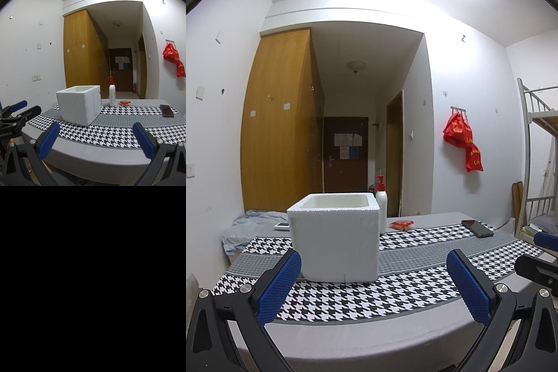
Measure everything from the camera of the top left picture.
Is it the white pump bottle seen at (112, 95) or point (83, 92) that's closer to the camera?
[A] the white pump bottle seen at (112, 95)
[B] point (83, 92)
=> [B] point (83, 92)
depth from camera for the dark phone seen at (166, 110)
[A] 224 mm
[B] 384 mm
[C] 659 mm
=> [B] 384 mm
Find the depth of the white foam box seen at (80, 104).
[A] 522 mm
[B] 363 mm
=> [B] 363 mm
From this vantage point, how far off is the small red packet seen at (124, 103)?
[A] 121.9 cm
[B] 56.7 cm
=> [B] 56.7 cm
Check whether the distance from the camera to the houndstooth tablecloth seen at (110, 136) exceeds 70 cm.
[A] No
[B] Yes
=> [A] No
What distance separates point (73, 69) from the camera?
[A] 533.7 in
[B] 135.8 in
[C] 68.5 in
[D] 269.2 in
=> [C] 68.5 in
